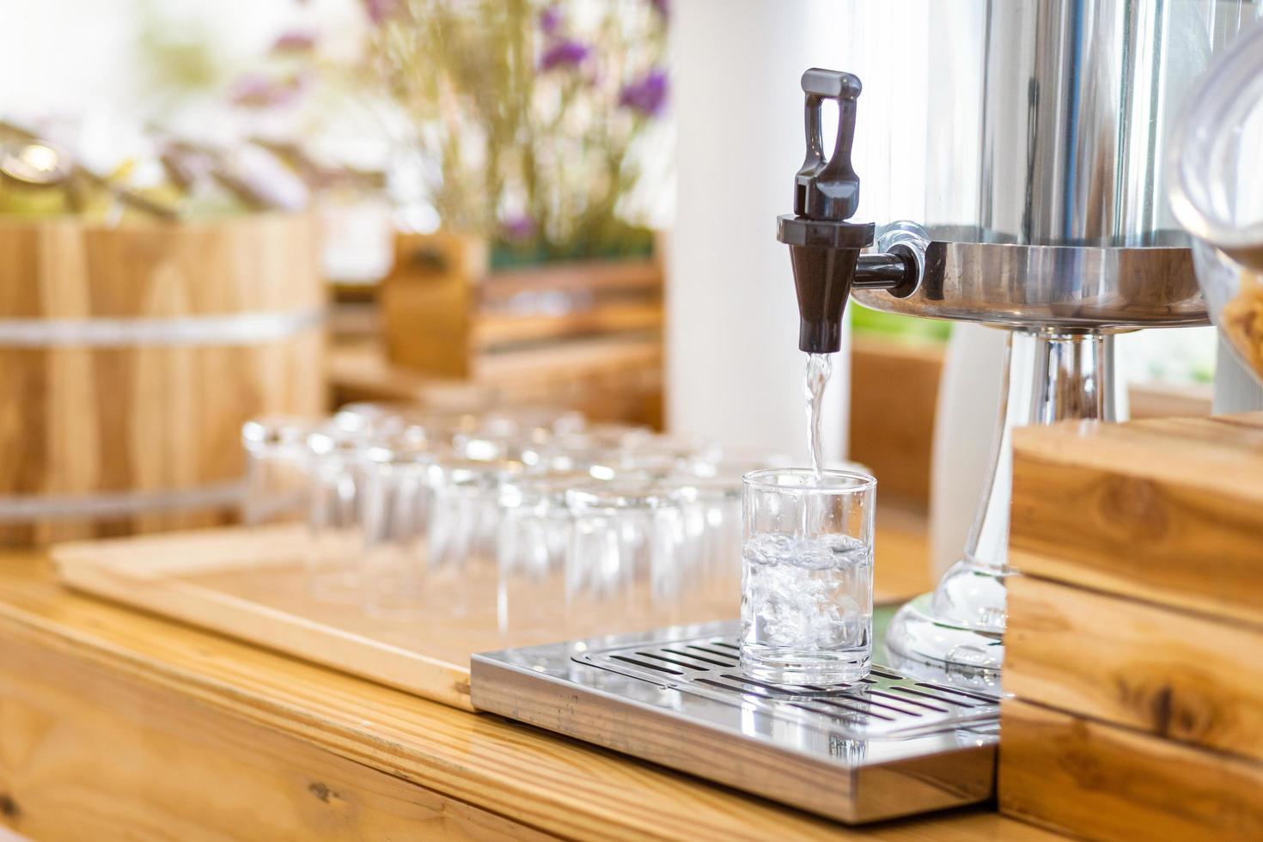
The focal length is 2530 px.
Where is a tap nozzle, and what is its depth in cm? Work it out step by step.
Location: (832, 226)
Edge pixels: (825, 70), (838, 350)
Apparent size = sqrt((838 - 825)**2 + (350 - 70)**2) = 280 px
Actual size ~ 11.0 cm
Distance from the camera = focal length * actual size / apparent size = 2530 * 11.0 / 280 = 99.4 cm
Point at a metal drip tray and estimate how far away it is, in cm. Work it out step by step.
Location: (755, 721)
Edge pixels: (475, 668), (994, 766)
Apparent size = sqrt((994 - 475)**2 + (766 - 668)**2) = 528 px
Actual size ~ 20.6 cm
Distance from the camera = focal length * actual size / apparent size = 2530 * 20.6 / 528 = 98.7 cm
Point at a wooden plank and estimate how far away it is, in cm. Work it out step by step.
Location: (355, 637)
Edge pixels: (58, 575), (917, 587)
Apparent size = sqrt((917 - 58)**2 + (587 - 575)**2) = 859 px
Actual size ~ 42.6 cm
Distance from the camera = focal length * actual size / apparent size = 2530 * 42.6 / 859 = 125.5 cm
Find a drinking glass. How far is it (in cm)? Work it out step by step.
Location: (808, 575)
Edge pixels: (806, 683), (808, 468)
Apparent size = sqrt((808 - 806)**2 + (683 - 468)**2) = 215 px
Actual size ~ 8.6 cm
Distance from the camera = focal length * actual size / apparent size = 2530 * 8.6 / 215 = 101.2 cm
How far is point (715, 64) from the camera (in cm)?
147.0
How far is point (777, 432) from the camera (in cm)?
147.7
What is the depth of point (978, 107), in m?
1.02
